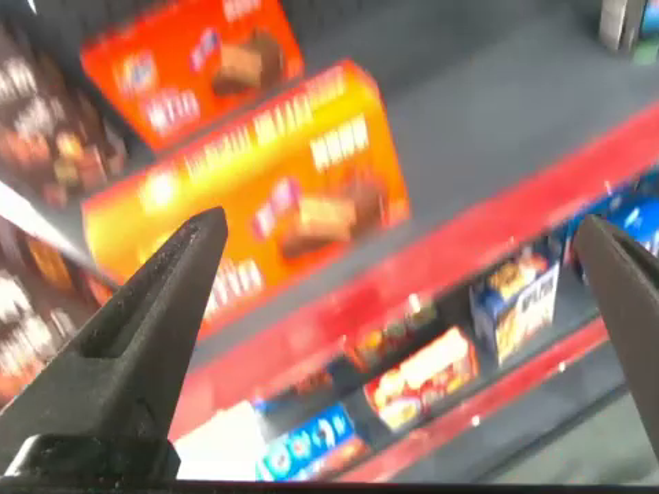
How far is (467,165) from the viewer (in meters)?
0.312

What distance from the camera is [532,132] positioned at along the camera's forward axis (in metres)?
0.315

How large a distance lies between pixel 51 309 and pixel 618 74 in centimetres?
40.2

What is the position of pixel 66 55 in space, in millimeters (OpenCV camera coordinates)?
(-203, -149, 366)

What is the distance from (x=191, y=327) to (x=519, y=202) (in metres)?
0.244

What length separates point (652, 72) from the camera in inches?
12.64

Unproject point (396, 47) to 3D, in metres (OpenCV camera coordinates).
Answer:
(0.062, -0.184, 0.412)

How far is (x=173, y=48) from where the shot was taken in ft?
1.183

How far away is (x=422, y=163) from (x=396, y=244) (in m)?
0.075

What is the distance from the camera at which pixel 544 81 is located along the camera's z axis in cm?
34.3

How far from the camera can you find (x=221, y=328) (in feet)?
0.930

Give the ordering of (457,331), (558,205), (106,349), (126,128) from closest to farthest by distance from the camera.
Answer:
(106,349) < (558,205) < (126,128) < (457,331)

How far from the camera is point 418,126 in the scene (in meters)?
0.347

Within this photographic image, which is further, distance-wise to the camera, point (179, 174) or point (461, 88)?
point (461, 88)

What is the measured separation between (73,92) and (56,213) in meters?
0.108

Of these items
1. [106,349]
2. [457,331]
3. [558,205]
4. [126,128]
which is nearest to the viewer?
[106,349]

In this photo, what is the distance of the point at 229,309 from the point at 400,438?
1.216 feet

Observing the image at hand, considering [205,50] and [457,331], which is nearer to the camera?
[205,50]

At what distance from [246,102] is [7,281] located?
271mm

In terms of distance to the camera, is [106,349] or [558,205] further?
[558,205]

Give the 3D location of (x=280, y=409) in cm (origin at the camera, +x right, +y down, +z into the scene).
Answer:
(-6.4, 21.8, 60.4)

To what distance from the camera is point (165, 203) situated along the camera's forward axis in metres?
0.211

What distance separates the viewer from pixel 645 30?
1.048 feet
